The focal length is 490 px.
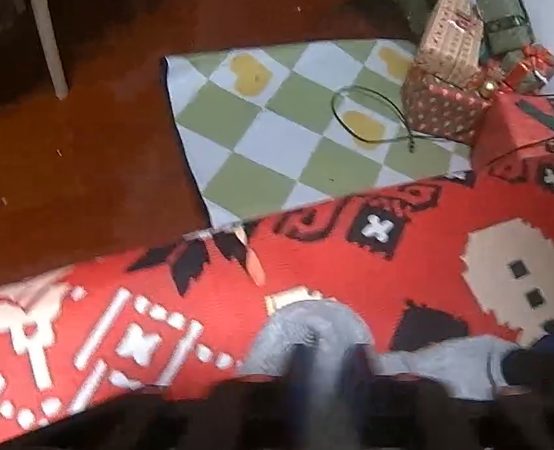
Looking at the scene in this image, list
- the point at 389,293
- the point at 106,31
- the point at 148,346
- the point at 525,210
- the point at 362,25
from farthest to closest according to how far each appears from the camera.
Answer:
the point at 362,25 > the point at 106,31 > the point at 525,210 > the point at 389,293 > the point at 148,346

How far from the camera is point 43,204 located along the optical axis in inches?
29.96

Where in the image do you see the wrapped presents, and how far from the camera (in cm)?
(463, 63), 82.5 cm

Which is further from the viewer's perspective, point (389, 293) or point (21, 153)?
point (21, 153)

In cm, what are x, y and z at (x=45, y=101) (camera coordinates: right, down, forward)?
(-46.5, -24.5, 86.9)

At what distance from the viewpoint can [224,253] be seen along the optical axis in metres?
0.200

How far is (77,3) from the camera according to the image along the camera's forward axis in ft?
3.392

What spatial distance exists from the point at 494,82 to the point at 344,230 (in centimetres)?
80.9

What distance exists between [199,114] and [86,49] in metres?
0.333

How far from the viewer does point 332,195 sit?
2.780 ft

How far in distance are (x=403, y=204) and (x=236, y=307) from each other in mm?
97

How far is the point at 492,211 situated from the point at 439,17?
0.807 m

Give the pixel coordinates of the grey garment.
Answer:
[314, 323]

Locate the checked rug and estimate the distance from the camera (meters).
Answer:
(307,121), 0.931 meters

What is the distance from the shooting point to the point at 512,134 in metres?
0.753

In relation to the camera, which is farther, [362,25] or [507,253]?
[362,25]

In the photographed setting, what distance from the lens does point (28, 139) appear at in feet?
2.688

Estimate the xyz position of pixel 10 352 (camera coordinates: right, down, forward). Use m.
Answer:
(-0.103, 0.047, 0.162)

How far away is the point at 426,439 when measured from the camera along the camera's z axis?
72 millimetres

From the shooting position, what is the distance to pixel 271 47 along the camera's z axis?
3.360 ft
